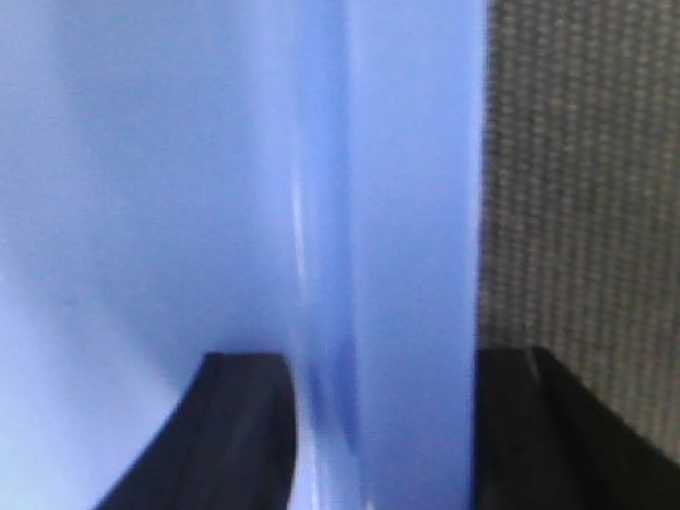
Tell me the distance from the viewpoint to the spot at (637, 171). I need it in centimetres.
Answer:
11.3
how far away is the spot at (246, 398) from the camera in this shot
I need it in centimetres.
Answer:
9.6
how far between the spot at (407, 51) and the spot at (637, 171)
I need it in centimetres.
Answer:
5.6
What's the depth to the spot at (278, 252)? I need it in centimetres.
Answer:
10.9
Going by depth from the camera, is the spot at (407, 51) the nearer one relative to the spot at (542, 263)? Return a boolean.
Answer:
true
Estimate the distance from the camera to the spot at (164, 213). I need it in centimetres.
Answer:
11.8
distance from camera to the spot at (246, 249)? I need it in centimetres.
Answer:
11.2
Estimate, in the real 3D scene, the distance from the spot at (164, 213) to the spot at (542, 263). I need it in centimetres.
Answer:
6.2
